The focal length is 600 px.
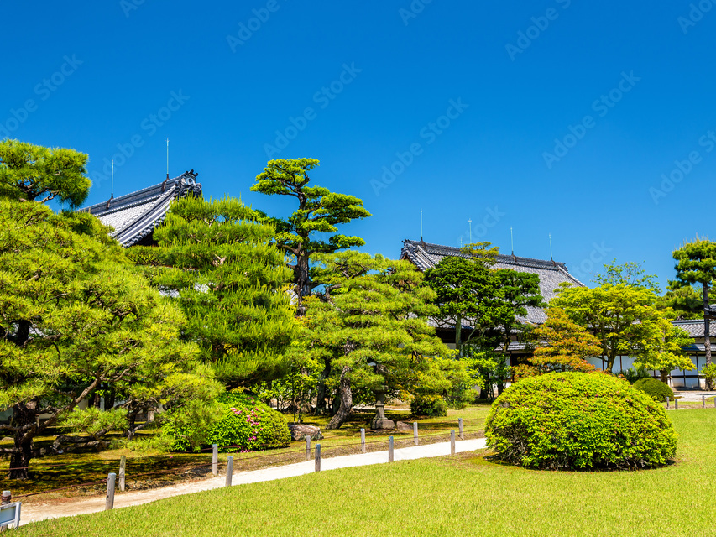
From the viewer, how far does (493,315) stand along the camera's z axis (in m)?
29.6

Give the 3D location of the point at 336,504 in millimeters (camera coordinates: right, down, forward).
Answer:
(-356, 3853, 9728)

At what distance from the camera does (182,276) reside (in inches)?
638

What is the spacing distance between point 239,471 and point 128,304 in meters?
4.89

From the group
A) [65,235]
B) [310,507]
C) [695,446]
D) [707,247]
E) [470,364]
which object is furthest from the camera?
[707,247]

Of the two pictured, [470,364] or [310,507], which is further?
[470,364]

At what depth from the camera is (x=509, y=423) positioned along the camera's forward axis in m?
13.1

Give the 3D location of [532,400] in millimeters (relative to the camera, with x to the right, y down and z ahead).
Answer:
(3791, 2871, 12934)

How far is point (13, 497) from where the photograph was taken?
1083cm

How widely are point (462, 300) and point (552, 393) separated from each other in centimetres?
1767

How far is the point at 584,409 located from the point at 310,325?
37.7ft

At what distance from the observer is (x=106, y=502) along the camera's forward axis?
34.0 ft

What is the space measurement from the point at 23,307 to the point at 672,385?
4711 centimetres

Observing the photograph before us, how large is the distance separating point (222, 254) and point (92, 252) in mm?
5141

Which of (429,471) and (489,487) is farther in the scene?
(429,471)

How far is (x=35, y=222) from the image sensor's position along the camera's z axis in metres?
12.1

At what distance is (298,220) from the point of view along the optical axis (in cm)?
2587

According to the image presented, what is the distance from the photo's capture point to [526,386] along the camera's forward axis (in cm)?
1347

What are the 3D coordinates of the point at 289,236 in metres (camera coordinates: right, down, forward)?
(-2.93, -1.37, 25.41)

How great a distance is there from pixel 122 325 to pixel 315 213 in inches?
598

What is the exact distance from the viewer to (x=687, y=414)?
23919mm

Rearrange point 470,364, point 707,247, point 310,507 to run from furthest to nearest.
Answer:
point 707,247
point 470,364
point 310,507

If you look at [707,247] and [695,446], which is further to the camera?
[707,247]
